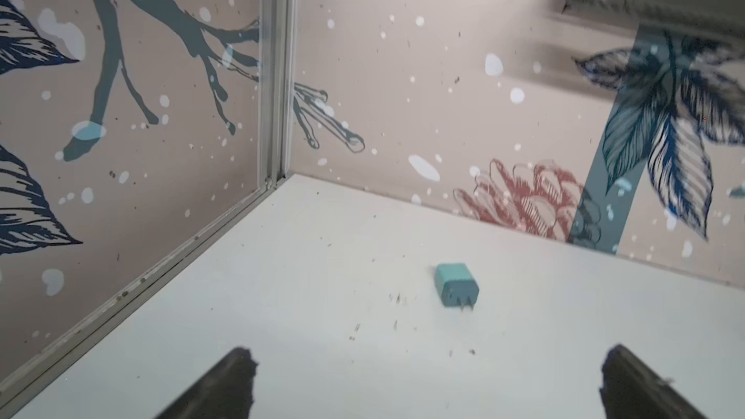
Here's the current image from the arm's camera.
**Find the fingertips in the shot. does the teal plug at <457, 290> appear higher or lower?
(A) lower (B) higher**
B

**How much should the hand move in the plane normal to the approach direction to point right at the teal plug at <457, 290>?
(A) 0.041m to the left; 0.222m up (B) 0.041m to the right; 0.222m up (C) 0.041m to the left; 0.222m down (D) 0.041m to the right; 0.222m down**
D

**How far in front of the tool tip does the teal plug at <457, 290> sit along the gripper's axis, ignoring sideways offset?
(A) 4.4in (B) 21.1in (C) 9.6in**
C

